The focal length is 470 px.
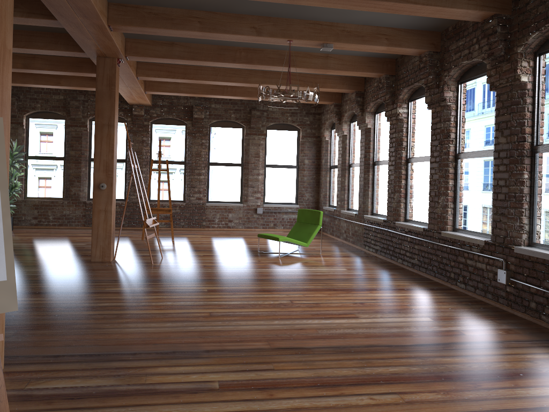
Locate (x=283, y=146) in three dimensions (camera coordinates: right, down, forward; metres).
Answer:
(0.25, -1.01, 12.72)

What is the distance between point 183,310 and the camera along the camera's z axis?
15.2ft

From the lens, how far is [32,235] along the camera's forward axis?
10.1m

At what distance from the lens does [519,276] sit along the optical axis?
4.84 m

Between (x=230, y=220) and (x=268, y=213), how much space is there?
3.36ft

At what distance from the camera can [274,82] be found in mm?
5853

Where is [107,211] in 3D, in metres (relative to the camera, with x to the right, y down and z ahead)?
(-2.52, 0.42, 7.16)

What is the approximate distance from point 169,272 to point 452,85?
15.1ft

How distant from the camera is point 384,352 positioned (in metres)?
3.65

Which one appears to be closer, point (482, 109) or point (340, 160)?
point (482, 109)

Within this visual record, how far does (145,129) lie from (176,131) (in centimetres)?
78

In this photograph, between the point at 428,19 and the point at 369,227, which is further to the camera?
the point at 369,227

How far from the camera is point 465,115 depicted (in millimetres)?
6242

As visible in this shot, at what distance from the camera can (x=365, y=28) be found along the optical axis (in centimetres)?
628

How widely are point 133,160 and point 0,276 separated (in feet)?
17.4

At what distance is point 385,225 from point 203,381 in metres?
5.77

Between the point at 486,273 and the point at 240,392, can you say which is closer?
the point at 240,392

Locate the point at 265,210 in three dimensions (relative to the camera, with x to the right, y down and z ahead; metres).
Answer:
(-0.25, 0.68, 12.46)

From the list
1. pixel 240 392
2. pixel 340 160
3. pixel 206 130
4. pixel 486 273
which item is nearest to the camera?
pixel 240 392

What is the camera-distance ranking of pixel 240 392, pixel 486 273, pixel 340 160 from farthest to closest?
pixel 340 160 → pixel 486 273 → pixel 240 392

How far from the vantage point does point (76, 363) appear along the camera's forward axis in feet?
10.6

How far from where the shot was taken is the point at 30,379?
2.98 meters

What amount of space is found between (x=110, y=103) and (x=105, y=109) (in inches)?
4.9
